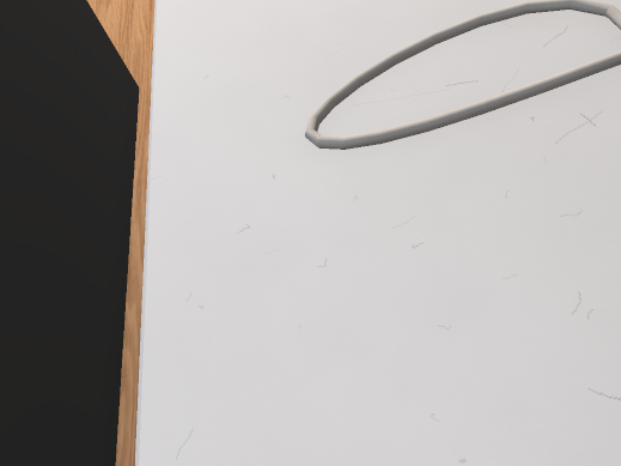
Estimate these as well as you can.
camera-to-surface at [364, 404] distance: 12.8 cm
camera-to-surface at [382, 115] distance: 18.4 cm
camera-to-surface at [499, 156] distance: 16.2 cm
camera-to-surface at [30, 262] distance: 73.7 cm
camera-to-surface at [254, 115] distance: 19.8 cm
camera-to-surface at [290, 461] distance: 12.5 cm
